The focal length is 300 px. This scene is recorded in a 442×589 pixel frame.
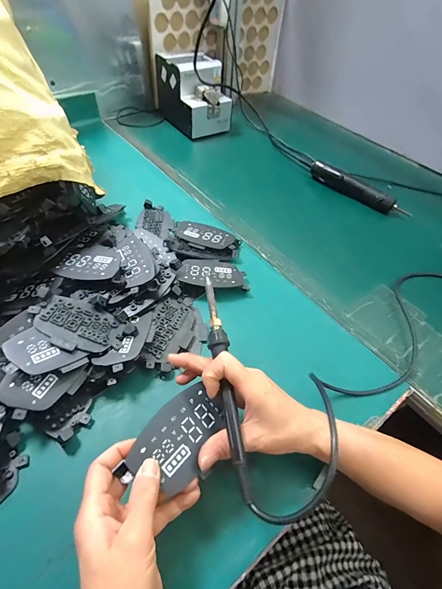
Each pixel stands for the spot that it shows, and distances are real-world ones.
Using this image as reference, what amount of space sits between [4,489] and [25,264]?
0.849 feet

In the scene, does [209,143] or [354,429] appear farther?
[209,143]

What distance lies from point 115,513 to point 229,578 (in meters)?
0.13

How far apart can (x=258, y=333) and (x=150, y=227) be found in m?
0.28

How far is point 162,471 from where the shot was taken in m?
0.26

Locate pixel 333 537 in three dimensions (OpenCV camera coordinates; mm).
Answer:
(159, 343, 424)

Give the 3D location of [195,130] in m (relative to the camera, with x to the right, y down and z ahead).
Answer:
(-0.065, -0.423, 0.777)

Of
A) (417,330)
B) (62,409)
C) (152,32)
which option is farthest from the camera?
(152,32)

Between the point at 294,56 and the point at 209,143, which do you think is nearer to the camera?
the point at 209,143

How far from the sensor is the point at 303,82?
952 mm

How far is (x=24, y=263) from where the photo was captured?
0.41 meters

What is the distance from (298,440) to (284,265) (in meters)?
0.31

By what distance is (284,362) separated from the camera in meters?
0.45

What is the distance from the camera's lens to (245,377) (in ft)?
0.87

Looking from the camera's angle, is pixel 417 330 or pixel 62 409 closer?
pixel 62 409

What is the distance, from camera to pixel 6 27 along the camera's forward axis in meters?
0.39

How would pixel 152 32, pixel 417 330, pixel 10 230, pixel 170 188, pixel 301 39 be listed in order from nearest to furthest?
pixel 10 230
pixel 417 330
pixel 170 188
pixel 152 32
pixel 301 39

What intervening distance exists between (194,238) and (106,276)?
176mm

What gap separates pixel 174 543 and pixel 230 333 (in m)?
0.26

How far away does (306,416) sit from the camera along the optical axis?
0.931ft

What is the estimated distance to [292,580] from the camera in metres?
0.37

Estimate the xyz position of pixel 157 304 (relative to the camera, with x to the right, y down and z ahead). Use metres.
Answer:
(-0.089, 0.014, 0.422)

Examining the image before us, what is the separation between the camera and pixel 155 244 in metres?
0.50
